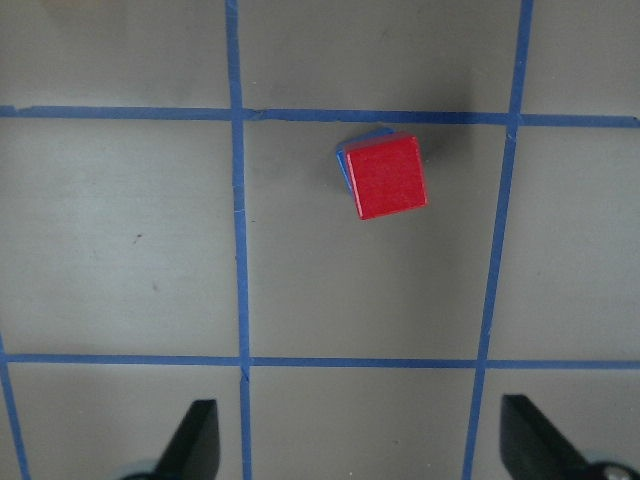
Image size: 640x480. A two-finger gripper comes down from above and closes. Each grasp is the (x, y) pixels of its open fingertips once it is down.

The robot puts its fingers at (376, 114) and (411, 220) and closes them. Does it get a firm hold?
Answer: Yes

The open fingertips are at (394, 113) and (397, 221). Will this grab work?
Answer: Yes

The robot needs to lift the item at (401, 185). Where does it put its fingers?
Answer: [[334, 184], [429, 160]]

